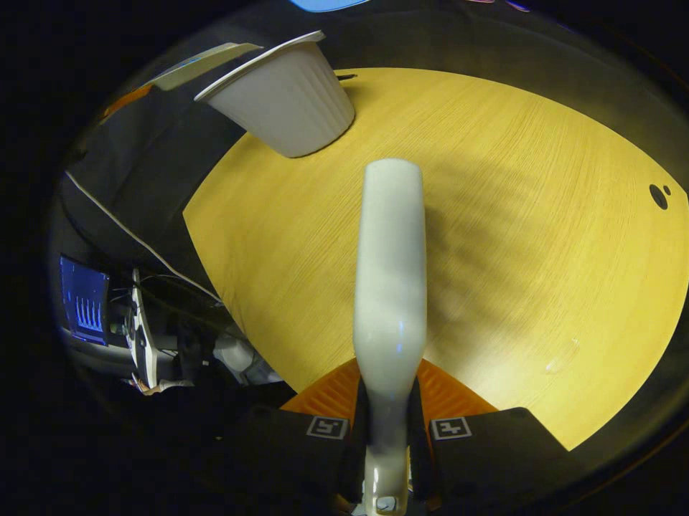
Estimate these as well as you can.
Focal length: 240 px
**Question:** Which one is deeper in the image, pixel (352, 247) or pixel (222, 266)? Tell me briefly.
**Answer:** Out of pixel (222, 266) and pixel (352, 247), the one further from the camera is pixel (222, 266).

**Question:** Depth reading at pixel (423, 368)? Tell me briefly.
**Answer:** The distance between the lens and pixel (423, 368) is 108 mm.

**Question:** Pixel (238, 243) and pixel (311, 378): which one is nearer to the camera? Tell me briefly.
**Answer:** Comparing pixel (238, 243) with pixel (311, 378), the nearer to the camera is pixel (311, 378).

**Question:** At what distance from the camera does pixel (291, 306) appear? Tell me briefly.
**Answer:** From the lens, pixel (291, 306) is about 237 mm away.

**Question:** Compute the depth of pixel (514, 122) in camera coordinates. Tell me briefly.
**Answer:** In camera coordinates, pixel (514, 122) has a depth of 158 mm.

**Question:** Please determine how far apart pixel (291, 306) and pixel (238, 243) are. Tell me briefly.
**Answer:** Going straight from pixel (291, 306) to pixel (238, 243) covers 133 mm.

